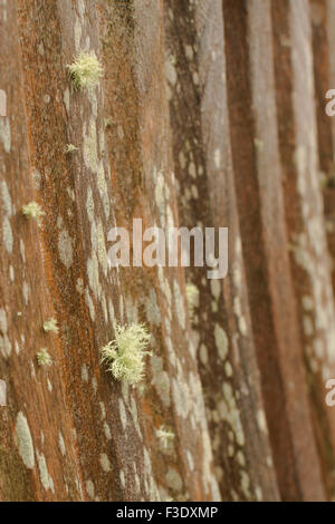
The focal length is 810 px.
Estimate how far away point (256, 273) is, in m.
0.690
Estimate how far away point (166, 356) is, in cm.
57.4
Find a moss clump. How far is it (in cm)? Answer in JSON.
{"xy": [126, 353], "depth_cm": 51.8}
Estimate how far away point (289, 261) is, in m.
0.730
